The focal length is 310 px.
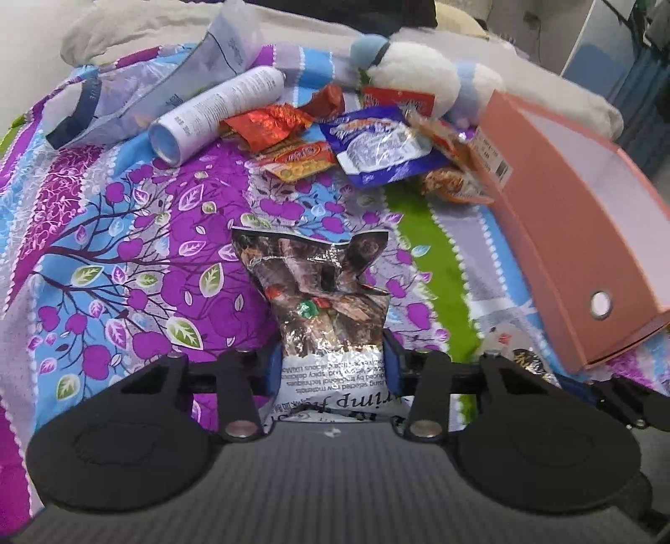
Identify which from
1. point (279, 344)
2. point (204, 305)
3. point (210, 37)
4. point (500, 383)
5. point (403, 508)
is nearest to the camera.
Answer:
point (403, 508)

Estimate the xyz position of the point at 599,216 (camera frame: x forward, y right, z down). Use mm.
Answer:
(186, 215, -38)

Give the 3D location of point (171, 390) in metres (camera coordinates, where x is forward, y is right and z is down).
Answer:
(0.071, -0.044, 0.034)

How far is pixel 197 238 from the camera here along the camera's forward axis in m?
0.232

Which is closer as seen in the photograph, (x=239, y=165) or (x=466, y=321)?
(x=466, y=321)

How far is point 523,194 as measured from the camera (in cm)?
28.1

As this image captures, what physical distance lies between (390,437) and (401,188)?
30.6 cm

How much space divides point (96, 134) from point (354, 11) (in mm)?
612

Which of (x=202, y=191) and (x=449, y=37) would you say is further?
(x=449, y=37)

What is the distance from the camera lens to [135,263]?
21.5 centimetres

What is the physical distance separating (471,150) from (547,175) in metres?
0.139

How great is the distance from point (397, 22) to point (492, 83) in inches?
17.56

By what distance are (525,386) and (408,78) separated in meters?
0.428

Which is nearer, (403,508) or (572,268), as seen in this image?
(403,508)

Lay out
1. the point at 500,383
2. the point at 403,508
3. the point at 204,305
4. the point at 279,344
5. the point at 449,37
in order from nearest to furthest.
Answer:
1. the point at 403,508
2. the point at 500,383
3. the point at 279,344
4. the point at 204,305
5. the point at 449,37

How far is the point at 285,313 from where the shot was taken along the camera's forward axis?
144 millimetres

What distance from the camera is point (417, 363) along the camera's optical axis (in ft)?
0.351

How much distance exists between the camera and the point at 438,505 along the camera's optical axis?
0.038 meters

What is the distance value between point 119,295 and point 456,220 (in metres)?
0.321

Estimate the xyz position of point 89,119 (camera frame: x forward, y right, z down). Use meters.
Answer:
(0.257, -0.293, -0.171)

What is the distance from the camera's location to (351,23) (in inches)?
21.48

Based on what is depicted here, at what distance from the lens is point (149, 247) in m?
0.222

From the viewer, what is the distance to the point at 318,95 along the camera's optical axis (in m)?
0.373
